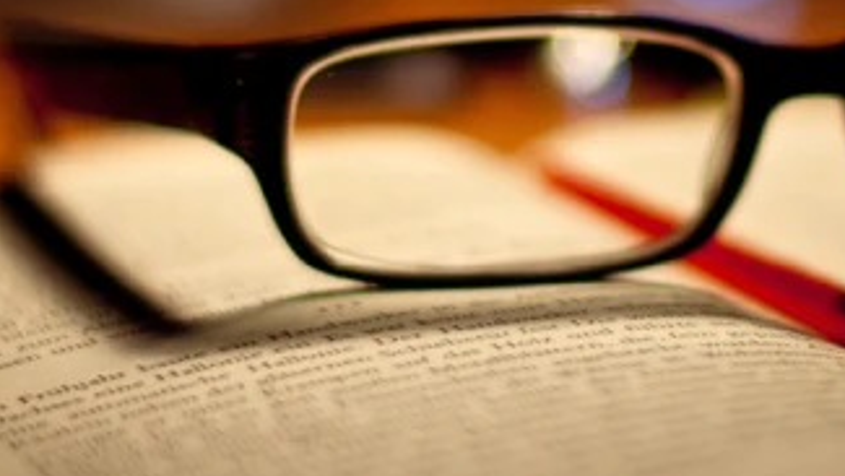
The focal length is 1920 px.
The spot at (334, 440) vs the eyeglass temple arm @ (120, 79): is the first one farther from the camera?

no

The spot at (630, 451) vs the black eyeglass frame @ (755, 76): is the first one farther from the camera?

no

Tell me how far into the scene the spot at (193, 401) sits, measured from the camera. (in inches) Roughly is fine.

Relative to the camera, the spot at (193, 401) sits at a depth of 8 in.

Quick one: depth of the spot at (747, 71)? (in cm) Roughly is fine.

The spot at (747, 71) appears at a camera distance of 25 cm.

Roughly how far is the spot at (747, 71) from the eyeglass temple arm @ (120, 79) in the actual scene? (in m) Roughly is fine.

The 3D distance between the spot at (747, 71) and the eyeglass temple arm @ (120, 79) comes to 0.08 m.

